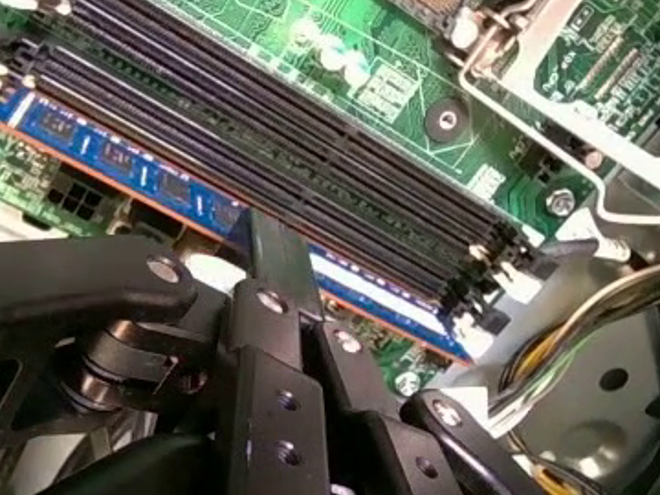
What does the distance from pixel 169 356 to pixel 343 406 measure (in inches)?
1.08

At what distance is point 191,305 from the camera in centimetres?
11.6

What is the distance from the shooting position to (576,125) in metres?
0.190

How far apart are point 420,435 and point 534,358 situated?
6.03 inches

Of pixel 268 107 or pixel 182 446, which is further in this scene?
pixel 268 107

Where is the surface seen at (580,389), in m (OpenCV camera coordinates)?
(0.087, 0.050, 0.266)

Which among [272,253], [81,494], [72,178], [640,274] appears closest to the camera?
[81,494]

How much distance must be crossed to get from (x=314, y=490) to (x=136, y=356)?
1.53 inches

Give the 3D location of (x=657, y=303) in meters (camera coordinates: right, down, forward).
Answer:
(0.097, 0.017, 0.230)

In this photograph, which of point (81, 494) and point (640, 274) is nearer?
point (81, 494)

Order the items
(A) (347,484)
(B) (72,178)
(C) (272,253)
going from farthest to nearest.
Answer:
(B) (72,178)
(C) (272,253)
(A) (347,484)

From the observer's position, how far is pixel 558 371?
239 millimetres

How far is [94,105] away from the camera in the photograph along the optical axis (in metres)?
0.176

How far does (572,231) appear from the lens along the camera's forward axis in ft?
0.737

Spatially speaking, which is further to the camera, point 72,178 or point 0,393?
point 72,178

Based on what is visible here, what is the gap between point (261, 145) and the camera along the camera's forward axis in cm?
19.5

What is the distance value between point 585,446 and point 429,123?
14.9 centimetres

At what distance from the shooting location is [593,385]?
0.266 metres

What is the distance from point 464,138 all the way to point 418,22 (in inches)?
1.34

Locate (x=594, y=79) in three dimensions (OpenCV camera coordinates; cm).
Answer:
(6.9, -4.4, 20.5)

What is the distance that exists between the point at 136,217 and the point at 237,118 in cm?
3.7

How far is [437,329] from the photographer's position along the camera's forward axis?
200 millimetres

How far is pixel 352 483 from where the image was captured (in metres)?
0.099
